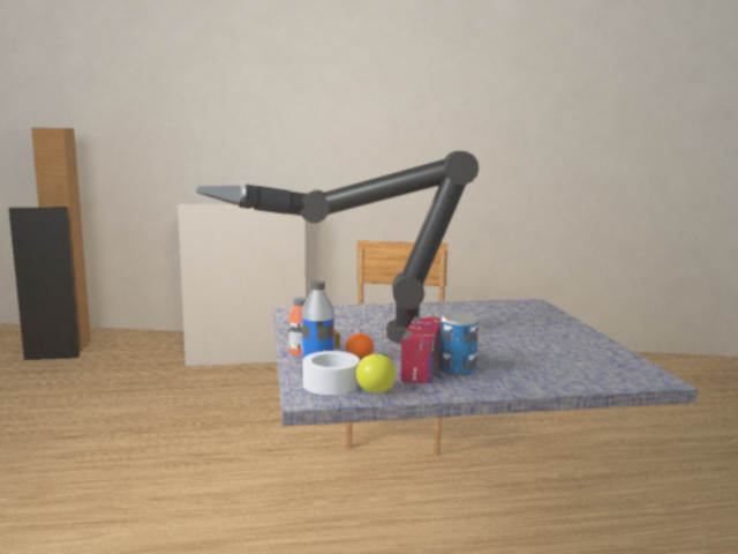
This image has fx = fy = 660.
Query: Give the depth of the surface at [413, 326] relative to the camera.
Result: ~1.34 meters
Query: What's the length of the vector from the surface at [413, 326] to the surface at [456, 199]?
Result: ~0.32 meters
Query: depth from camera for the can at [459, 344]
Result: ~1.30 meters
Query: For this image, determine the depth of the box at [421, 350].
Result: ~1.26 meters
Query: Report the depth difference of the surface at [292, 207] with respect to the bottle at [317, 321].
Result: ~0.24 meters
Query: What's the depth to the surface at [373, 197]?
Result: ~1.52 meters
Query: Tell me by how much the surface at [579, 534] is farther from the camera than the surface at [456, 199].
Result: ~0.80 meters
